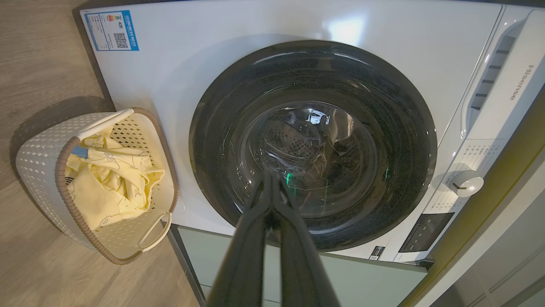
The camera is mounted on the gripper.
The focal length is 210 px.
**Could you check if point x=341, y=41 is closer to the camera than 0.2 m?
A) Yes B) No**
B

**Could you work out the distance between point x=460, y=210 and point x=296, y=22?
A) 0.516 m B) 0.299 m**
A

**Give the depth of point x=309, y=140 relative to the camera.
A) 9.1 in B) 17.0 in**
B

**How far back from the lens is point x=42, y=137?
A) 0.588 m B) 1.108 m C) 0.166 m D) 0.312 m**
D

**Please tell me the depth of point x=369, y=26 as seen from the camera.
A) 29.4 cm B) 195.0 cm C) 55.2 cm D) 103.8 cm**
A

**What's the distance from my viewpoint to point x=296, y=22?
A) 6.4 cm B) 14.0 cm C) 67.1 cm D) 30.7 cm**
D

